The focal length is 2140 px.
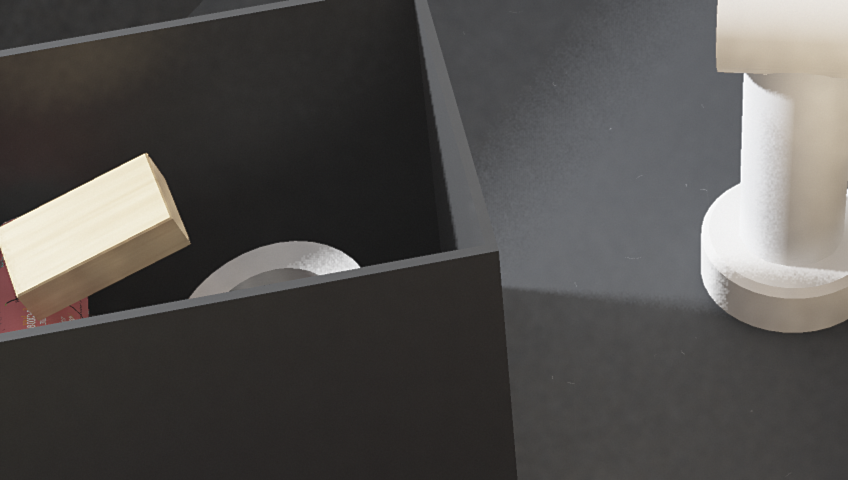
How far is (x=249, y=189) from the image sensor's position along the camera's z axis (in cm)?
114.3

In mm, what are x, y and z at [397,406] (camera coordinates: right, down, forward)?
(-12, 77, 988)

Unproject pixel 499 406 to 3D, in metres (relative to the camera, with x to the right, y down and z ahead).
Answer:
(0.035, 0.078, 1.001)

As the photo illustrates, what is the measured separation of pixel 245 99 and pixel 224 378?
7.78 inches

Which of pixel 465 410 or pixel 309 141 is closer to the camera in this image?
pixel 465 410

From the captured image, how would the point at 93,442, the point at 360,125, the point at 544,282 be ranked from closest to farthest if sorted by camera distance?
the point at 93,442, the point at 360,125, the point at 544,282

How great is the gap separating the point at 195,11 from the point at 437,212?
1.075 feet

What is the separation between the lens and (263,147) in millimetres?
1125

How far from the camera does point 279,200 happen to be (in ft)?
3.781

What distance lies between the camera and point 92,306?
1183mm

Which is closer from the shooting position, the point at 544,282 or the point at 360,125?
the point at 360,125

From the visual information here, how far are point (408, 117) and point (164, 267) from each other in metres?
0.162

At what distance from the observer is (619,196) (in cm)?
126.5

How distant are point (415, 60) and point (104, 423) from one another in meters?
0.264

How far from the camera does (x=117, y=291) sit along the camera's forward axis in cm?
117.8

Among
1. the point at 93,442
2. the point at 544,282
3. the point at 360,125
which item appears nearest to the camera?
the point at 93,442

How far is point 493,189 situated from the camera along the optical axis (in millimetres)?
1278

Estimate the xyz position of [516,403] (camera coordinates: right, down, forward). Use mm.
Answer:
(50, 89, 1157)

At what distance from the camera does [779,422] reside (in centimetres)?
113.2

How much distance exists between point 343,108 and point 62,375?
249 millimetres

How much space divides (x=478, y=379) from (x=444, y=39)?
0.442m

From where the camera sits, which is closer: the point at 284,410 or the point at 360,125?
the point at 284,410

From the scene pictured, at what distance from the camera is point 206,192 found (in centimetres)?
113.9
